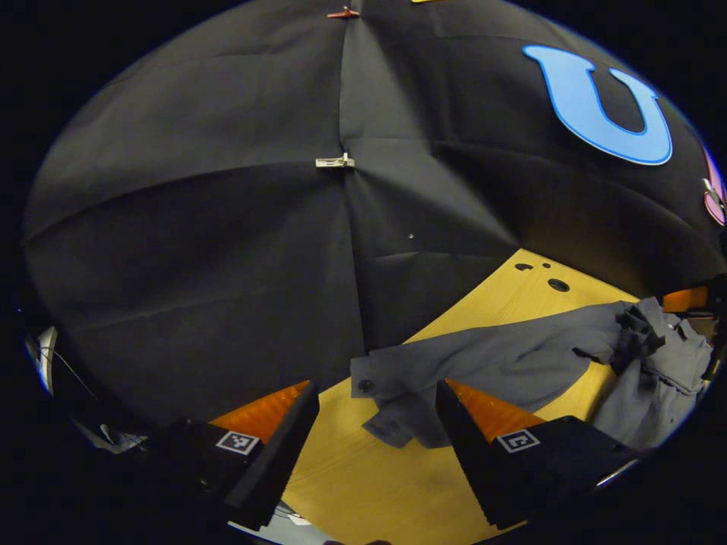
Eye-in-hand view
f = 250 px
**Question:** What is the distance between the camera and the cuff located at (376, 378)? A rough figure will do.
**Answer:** 9 in

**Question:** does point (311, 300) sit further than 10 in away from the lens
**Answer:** yes

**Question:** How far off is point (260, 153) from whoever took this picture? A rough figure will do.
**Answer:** 16 in

